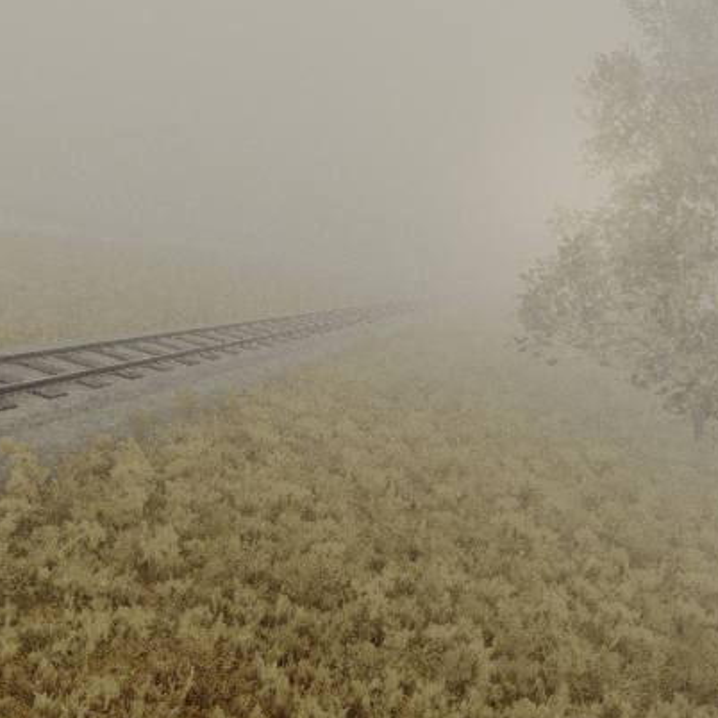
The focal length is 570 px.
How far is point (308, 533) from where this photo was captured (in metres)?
8.58

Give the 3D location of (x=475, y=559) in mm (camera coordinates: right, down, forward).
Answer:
(1891, 3249, 9032)

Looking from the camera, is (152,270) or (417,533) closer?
(417,533)

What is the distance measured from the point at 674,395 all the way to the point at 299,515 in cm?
1311

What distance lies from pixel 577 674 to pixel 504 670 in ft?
2.87

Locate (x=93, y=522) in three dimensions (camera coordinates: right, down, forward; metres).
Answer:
(-3.27, 2.04, 7.08)

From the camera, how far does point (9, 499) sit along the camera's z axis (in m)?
7.68

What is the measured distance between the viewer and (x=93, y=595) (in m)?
5.98

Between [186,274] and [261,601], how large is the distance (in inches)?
1192

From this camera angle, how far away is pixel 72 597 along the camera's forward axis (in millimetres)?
5762

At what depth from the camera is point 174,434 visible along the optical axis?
1121 cm

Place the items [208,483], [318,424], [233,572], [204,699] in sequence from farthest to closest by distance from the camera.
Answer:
[318,424]
[208,483]
[233,572]
[204,699]

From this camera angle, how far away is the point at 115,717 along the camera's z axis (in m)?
4.66

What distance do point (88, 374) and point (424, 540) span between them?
7.84 metres

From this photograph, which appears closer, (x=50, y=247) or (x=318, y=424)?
(x=318, y=424)

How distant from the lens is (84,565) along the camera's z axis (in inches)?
261

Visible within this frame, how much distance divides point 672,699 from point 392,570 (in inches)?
147

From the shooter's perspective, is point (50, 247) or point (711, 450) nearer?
point (711, 450)

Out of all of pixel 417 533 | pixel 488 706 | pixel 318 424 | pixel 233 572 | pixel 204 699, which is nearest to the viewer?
pixel 204 699

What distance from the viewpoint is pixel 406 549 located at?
28.0 ft

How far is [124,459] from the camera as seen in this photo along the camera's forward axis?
9.16 metres
